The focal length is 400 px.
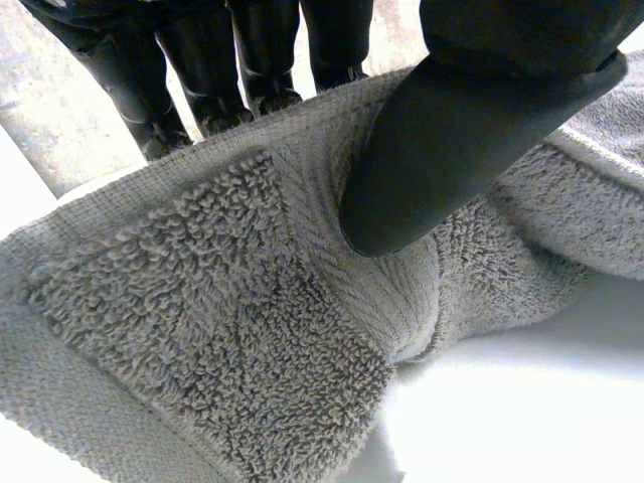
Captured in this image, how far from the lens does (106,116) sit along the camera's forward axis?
596 millimetres

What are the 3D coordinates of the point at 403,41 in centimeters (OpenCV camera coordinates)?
(13.5, -34.4, 66.4)

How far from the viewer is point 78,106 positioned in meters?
0.58

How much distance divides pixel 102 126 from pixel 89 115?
0.073ft

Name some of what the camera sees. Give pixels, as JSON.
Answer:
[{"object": "towel", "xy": [201, 331]}]

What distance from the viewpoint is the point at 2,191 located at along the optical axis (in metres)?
0.49

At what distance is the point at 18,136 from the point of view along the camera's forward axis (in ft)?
1.88

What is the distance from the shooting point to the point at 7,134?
0.57 m

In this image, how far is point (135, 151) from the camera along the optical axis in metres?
0.64

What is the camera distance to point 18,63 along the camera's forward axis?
53.5 centimetres

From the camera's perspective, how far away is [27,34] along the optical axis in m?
0.52

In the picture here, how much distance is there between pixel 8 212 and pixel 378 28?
59.6 centimetres

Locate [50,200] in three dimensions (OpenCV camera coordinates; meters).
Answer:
(-0.414, -0.067, 0.595)
